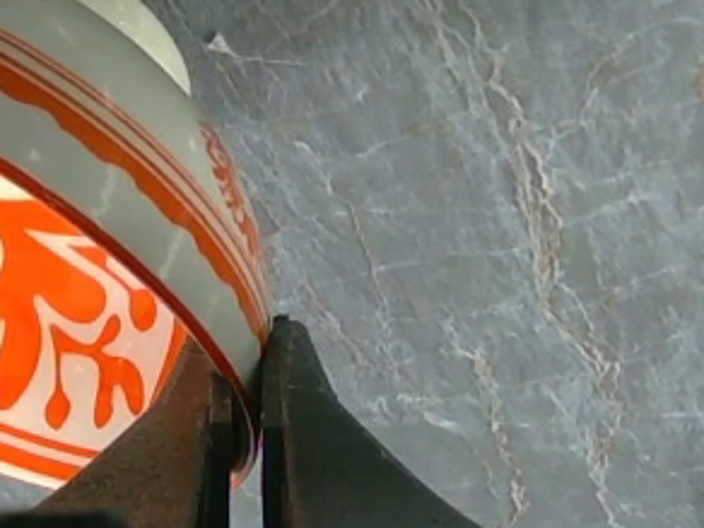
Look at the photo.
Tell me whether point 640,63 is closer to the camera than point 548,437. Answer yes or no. yes
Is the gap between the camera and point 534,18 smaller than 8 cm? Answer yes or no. no
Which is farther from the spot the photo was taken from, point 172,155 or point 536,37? point 536,37
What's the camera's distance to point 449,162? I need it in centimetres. 19.7
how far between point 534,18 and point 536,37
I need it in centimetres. 0.4
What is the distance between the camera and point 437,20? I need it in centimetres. 17.3
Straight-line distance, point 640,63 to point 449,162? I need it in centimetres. 4.3
